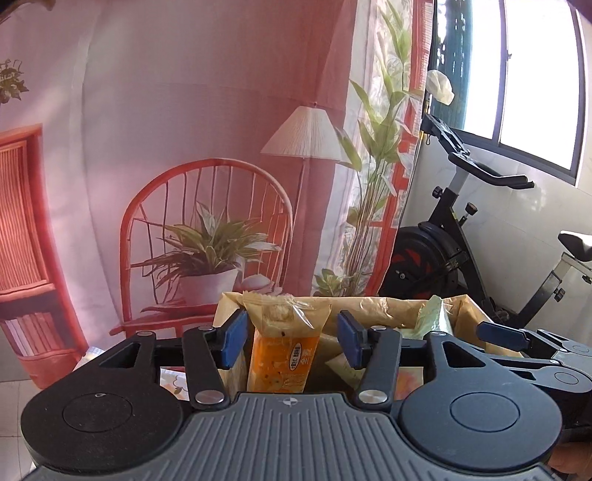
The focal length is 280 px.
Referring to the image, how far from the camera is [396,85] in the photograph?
67.6cm

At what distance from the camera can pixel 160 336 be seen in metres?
0.579

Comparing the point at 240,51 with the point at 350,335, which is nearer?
the point at 350,335

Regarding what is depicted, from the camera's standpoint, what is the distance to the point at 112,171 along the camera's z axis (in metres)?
0.383

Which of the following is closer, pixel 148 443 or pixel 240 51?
pixel 148 443

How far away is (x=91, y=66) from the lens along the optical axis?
0.909 feet

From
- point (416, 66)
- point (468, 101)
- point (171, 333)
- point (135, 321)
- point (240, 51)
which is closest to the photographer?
point (240, 51)

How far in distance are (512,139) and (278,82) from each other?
50.98 inches

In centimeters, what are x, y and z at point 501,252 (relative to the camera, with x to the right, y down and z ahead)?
(100.7, 0.9, 104.0)

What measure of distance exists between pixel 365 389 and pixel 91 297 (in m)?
0.563

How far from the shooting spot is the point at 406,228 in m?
1.207

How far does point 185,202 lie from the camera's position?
0.493m

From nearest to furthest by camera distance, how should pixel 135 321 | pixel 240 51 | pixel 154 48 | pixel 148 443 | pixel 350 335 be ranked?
pixel 148 443, pixel 350 335, pixel 154 48, pixel 240 51, pixel 135 321

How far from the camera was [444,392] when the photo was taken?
0.057 metres

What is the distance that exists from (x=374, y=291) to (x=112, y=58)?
1.096 meters

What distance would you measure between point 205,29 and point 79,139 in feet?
0.942

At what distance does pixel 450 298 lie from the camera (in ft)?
0.996

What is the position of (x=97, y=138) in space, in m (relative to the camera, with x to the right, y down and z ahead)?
(-0.315, -0.183, 0.343)

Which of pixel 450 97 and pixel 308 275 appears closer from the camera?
pixel 308 275

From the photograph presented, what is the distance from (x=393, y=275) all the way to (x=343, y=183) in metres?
0.734

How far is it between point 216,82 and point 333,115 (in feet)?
0.977

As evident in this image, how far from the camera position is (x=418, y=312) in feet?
0.952

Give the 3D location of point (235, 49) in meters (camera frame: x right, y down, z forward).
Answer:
(-0.102, -0.373, 0.405)
